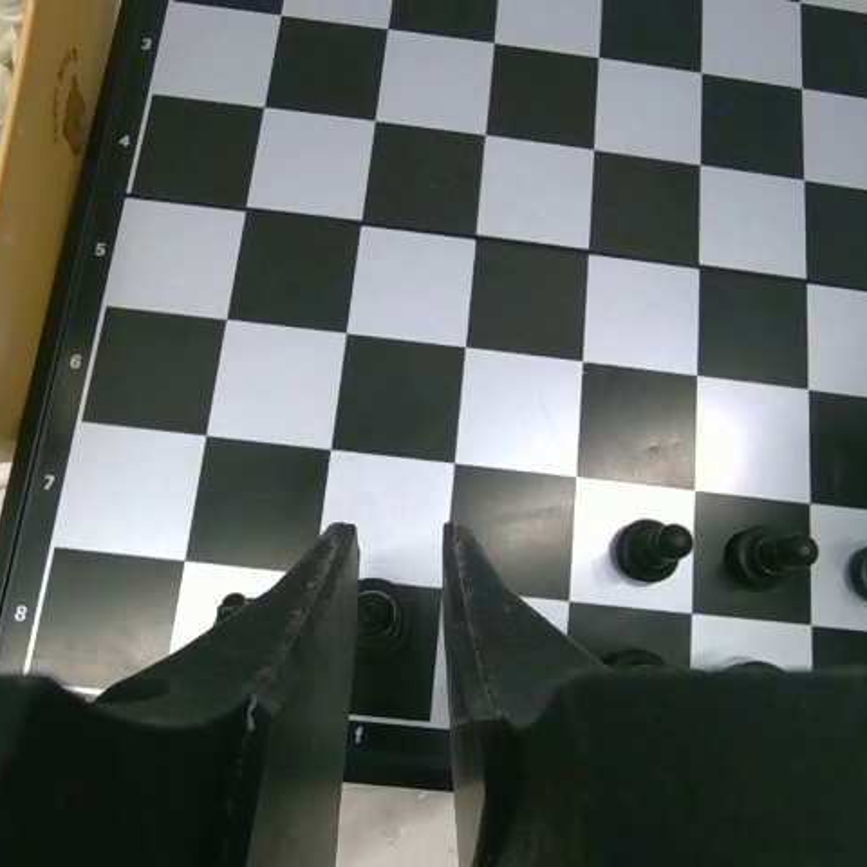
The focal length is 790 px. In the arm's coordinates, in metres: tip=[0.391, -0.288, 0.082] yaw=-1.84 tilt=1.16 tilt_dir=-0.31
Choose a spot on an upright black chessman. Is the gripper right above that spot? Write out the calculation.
Upright black chessman: pixel (382, 620)
Going straight down, the gripper lands at: (390, 571)
Gap right in the picture ≈ -0.003 m
Gap up in the picture ≈ -0.012 m
Picture right, in the arm's axes = (cos(yaw), sin(yaw)) = (cos(-1.84), sin(-1.84)) = (-0.266, -0.964)
Picture up, in the arm's axes = (-sin(yaw), cos(yaw)) = (0.964, -0.266)
Move = gap right × picture right + gap up × picture up = -0.003 × (-0.266, -0.964) + (-0.012) × (0.964, -0.266) = (-0.011, 0.006) m
New position = tip + move = (0.391, -0.288) + (-0.011, 0.006) = (0.380, -0.282) m
Distance to move = √((-0.011)² + 0.006²) = 0.013 m
Lined up (within 0.02 m)? 0.013 < 0.02, so yes
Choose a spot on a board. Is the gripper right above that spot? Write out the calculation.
Board: pixel (676, 271)
Going straight down, the gripper lands at: (390, 571)
Gap right in the picture ≈ 0.078 m
Gap up in the picture ≈ 0.082 m
Picture right, in the arm's axes = (cos(yaw), sin(yaw)) = (cos(-1.84), sin(-1.84)) = (-0.266, -0.964)
Picture up, in the arm's axes = (-sin(yaw), cos(yaw)) = (0.964, -0.266)
Move = gap right × picture right + gap up × picture up = 0.078 × (-0.266, -0.964) + 0.082 × (0.964, -0.266) = (0.058, -0.097) m
New position = tip + move = (0.391, -0.288) + (0.058, -0.097) = (0.449, -0.385) m
Distance to move = √(0.058² + (-0.097)²) = 0.113 m
Lined up (within 0.02 m)? 0.113 ≥ 0.02, so no
